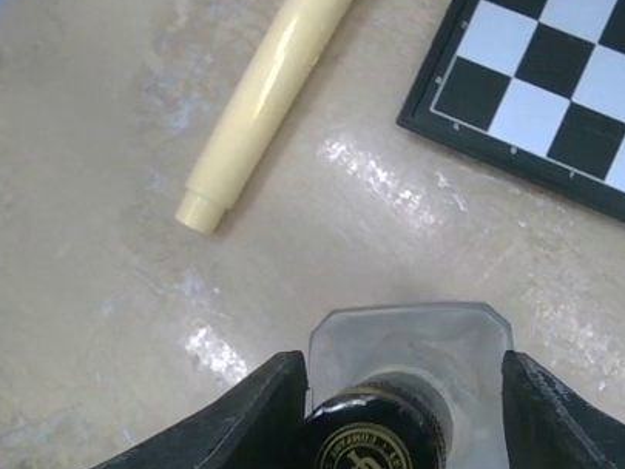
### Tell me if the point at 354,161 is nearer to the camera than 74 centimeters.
Yes

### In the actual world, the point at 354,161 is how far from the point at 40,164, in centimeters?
21.1

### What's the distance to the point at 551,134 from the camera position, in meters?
0.367

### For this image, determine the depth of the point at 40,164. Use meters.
0.474

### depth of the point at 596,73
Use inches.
14.4

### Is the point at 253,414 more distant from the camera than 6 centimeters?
Yes

